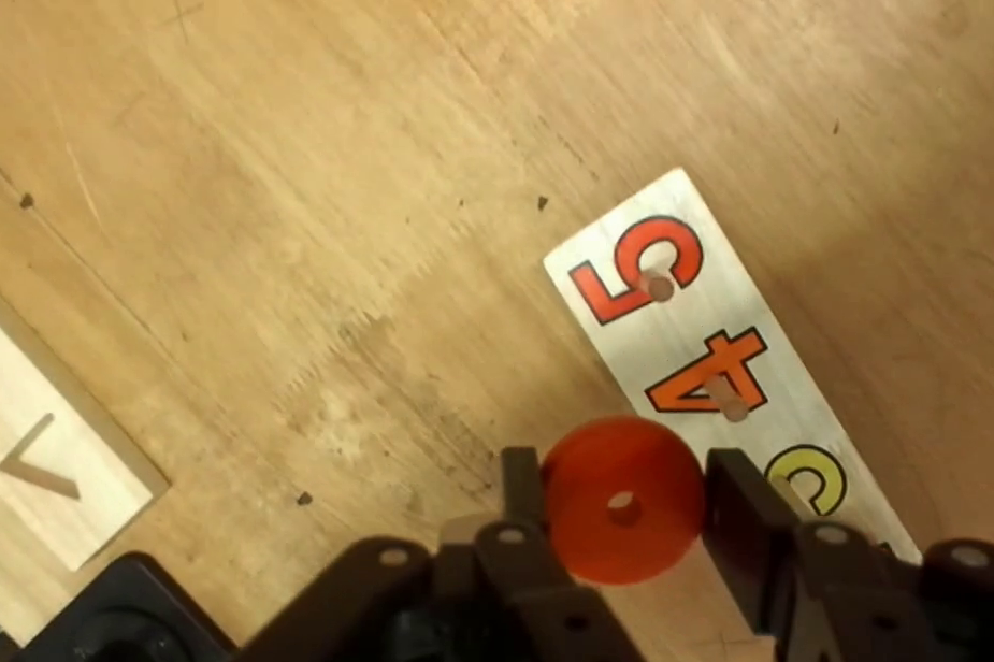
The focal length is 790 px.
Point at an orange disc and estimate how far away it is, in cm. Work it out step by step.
Position in the image: (620, 469)
Endpoints: (616, 417), (634, 582)
Apparent span = sqrt((634 - 616)^2 + (582 - 417)^2) = 166 px
Real span: about 3.5 cm
Depth = focal length * real span / apparent span = 790 * 3.5 / 166 = 16.7 cm
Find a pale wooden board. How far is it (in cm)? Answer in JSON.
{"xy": [66, 471], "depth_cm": 31.2}
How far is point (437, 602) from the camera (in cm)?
11.6
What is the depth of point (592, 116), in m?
0.259
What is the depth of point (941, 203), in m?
0.249
